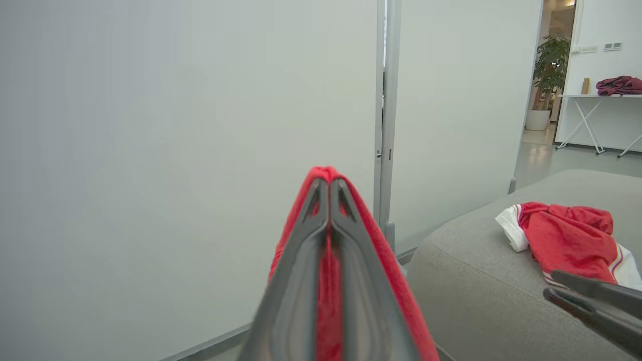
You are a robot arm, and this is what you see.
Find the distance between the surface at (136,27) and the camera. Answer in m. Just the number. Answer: 0.399
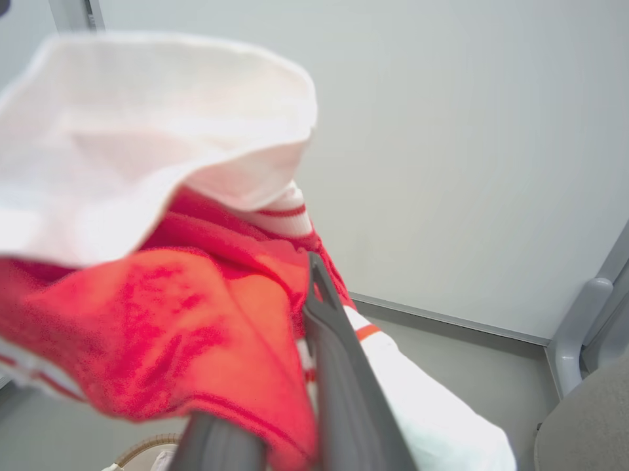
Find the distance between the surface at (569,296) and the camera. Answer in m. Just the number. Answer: 0.594
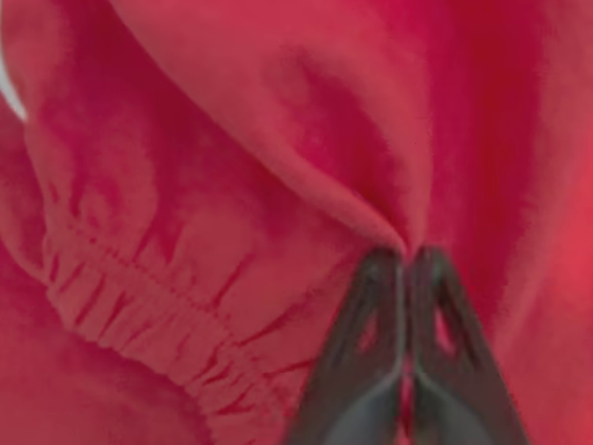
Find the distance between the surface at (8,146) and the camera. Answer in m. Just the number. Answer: 0.121
